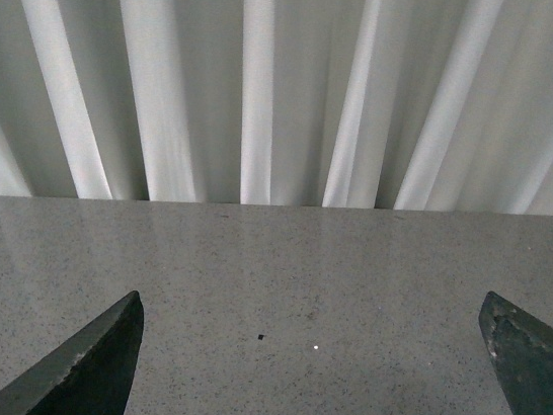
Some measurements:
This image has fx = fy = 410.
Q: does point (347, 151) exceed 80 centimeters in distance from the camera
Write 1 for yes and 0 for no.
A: 0
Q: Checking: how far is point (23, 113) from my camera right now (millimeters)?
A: 623 millimeters
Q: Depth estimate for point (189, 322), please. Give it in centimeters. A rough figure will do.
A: 44 centimeters
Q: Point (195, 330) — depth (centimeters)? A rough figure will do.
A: 43 centimeters
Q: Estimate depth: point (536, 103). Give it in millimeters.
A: 588 millimeters
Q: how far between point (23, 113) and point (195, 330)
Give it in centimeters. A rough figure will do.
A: 46 centimeters
